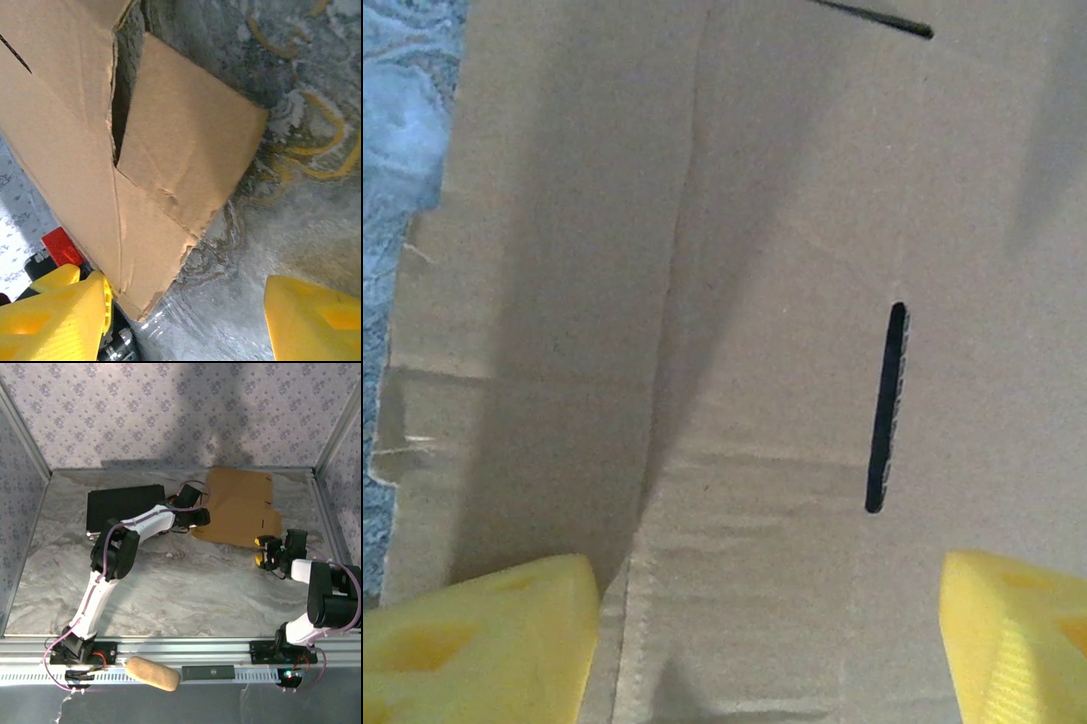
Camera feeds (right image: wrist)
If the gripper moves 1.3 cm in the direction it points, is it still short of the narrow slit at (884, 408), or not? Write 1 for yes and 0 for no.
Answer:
1
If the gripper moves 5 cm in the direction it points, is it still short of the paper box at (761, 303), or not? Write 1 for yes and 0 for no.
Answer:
0
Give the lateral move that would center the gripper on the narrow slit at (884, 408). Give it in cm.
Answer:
right by 2.4
